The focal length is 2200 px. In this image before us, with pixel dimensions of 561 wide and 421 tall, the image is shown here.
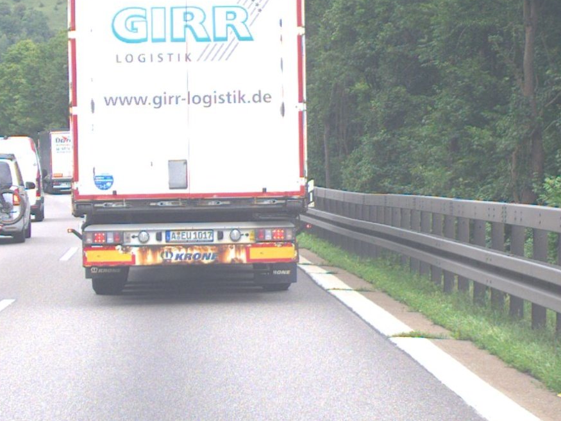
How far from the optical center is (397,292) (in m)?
26.9

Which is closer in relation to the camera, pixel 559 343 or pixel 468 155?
pixel 559 343

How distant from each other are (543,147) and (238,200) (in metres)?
19.5

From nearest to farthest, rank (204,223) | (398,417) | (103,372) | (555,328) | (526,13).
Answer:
(398,417) → (103,372) → (555,328) → (204,223) → (526,13)

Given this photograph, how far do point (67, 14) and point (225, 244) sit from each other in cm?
292

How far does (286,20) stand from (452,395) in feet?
29.2

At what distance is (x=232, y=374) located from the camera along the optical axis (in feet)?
53.3

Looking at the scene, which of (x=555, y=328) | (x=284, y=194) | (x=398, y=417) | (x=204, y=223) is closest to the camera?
(x=398, y=417)

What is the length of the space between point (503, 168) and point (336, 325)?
87.0 feet

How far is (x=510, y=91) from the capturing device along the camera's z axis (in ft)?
159

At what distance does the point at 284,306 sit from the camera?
2409cm

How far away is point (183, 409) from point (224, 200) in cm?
915

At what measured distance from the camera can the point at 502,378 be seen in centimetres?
1600

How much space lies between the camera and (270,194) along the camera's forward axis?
75.4 ft

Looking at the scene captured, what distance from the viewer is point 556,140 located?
41697 millimetres

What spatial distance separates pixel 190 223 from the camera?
2663 cm

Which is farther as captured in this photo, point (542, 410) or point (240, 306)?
point (240, 306)

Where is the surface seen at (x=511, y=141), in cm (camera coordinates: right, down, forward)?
(471, -140, 4499)

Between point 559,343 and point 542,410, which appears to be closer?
point 542,410

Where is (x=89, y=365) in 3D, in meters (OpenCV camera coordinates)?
(-1.48, 1.20, 17.07)

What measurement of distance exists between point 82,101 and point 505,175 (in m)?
27.8

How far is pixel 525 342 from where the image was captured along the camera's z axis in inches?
709

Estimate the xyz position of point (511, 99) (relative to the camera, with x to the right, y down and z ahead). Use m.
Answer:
(5.06, -2.43, 48.40)
